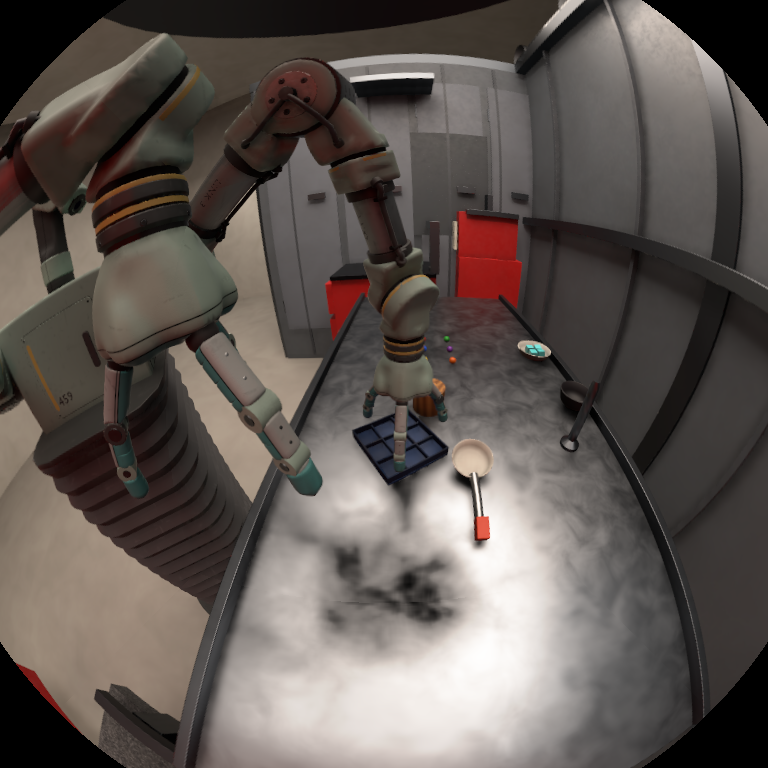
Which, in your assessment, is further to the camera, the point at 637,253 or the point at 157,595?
the point at 157,595

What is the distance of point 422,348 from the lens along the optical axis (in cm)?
38.5

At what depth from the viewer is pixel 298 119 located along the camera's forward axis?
16.9 centimetres

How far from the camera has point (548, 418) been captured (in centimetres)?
55.8

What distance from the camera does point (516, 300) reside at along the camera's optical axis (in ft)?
6.49

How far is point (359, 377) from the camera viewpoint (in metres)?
0.74

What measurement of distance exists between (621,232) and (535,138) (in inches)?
52.14

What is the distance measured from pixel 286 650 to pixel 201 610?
113.6 centimetres

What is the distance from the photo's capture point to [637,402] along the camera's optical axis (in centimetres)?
82.7

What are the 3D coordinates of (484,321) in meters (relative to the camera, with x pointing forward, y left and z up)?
(1.038, -0.398, 0.248)

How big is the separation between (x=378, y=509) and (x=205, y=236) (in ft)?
1.57

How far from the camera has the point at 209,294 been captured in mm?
113

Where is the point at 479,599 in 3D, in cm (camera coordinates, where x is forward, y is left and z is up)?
(27.6, -12.6, -28.5)

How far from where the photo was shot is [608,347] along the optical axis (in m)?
1.04

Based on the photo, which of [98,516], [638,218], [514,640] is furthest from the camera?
[638,218]

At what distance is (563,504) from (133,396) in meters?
0.71

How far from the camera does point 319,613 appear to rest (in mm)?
271

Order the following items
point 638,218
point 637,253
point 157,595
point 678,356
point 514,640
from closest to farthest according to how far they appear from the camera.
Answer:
point 514,640, point 678,356, point 638,218, point 637,253, point 157,595

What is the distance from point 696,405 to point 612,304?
25.80 inches

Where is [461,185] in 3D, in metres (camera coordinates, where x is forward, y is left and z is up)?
(1.658, -0.578, 1.480)

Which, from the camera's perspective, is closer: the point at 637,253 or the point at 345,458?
the point at 345,458

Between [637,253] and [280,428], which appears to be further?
[637,253]

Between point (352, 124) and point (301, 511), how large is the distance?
51.9cm
